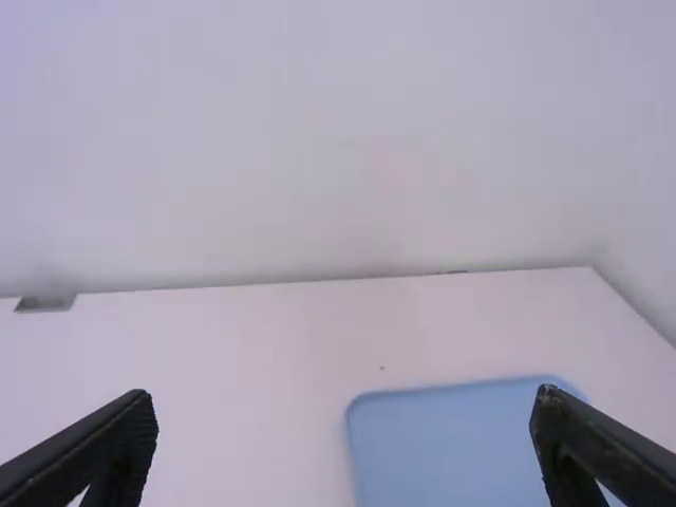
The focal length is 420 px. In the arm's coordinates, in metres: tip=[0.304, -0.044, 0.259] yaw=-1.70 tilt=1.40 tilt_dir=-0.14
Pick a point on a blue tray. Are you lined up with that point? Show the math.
Blue tray: pixel (455, 444)
Spot straight below the gripper: below the image
Error right in the image ≈ 0.134 m
Error up in the image ≈ 0.168 m
Image right, in the arm's axes = (cos(yaw), sin(yaw)) = (cos(-1.70), sin(-1.70)) = (-0.129, -0.992)
Image up, in the arm's axes = (-sin(yaw), cos(yaw)) = (0.992, -0.129)
Move = error right × image right + error up × image up = 0.134 × (-0.129, -0.992) + 0.168 × (0.992, -0.129) = (0.149, -0.155) m
Goal = tip + move = (0.304, -0.044) + (0.149, -0.155) = (0.453, -0.199) m
Distance to move = √(0.149² + (-0.155)²) = 0.215 m
Lined up (within 0.02 m)? 0.215 ≥ 0.02, so no
